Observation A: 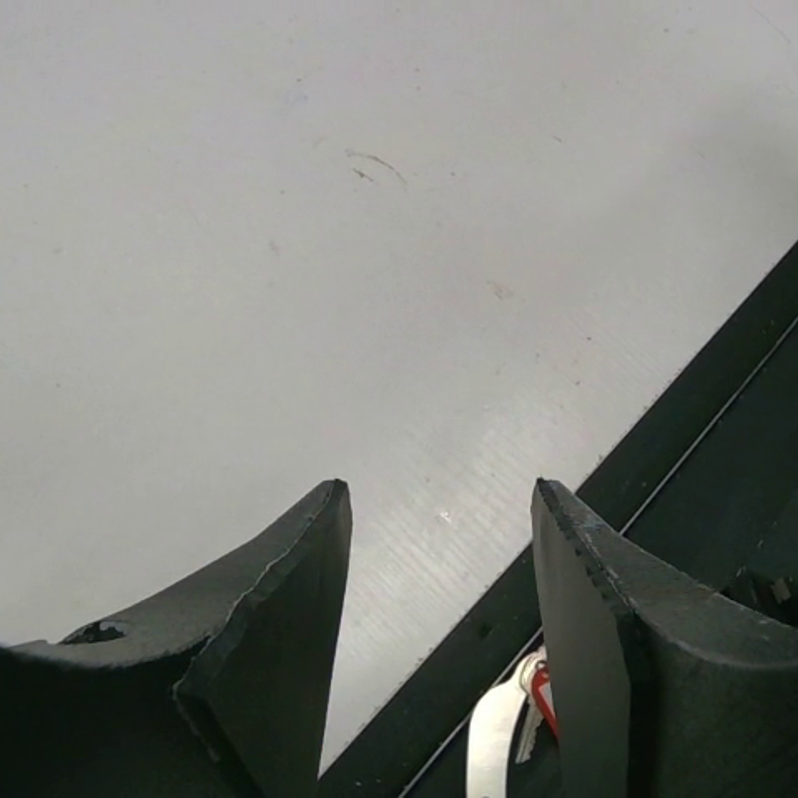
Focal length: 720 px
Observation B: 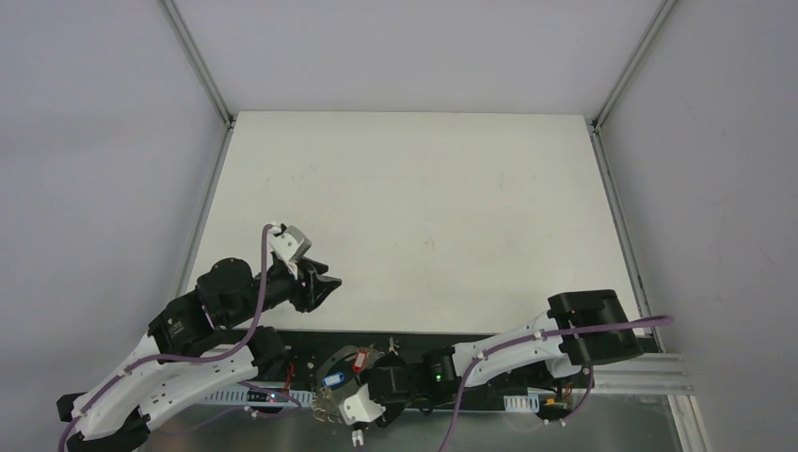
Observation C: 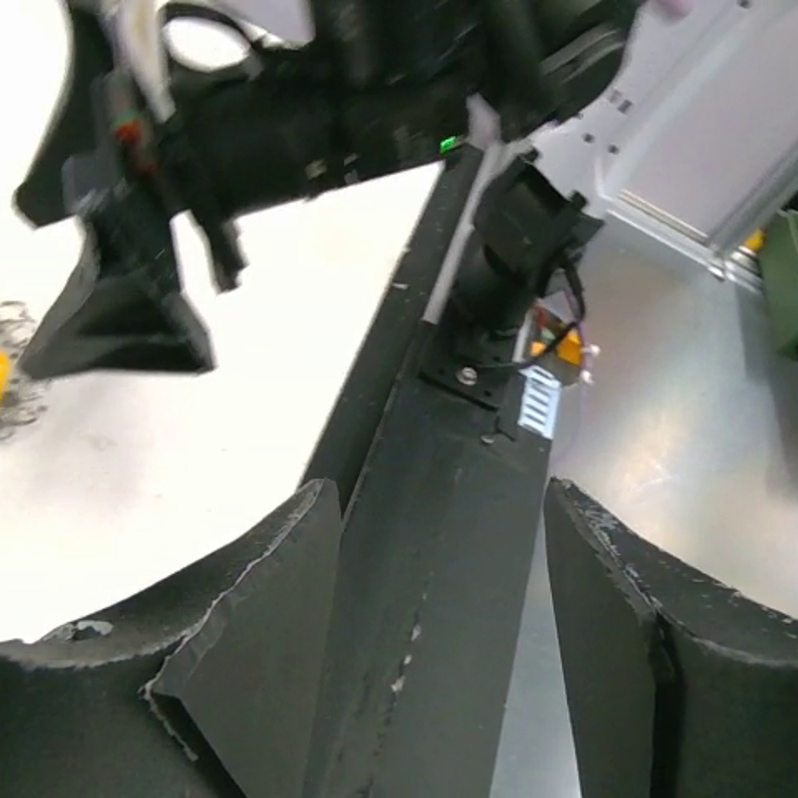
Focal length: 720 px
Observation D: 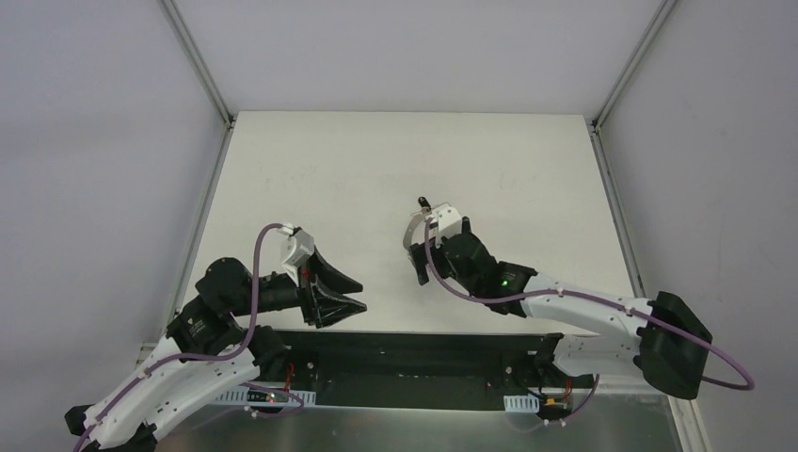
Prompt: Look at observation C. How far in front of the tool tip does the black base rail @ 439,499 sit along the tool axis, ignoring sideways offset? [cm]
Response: Approximately 18.7 cm.

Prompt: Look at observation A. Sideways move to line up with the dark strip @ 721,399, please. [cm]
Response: 16.7 cm to the right.

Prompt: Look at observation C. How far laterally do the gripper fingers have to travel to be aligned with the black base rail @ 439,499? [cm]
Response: 0.9 cm to the left.

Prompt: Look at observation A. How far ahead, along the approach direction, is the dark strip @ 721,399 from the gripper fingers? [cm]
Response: Approximately 21.0 cm.

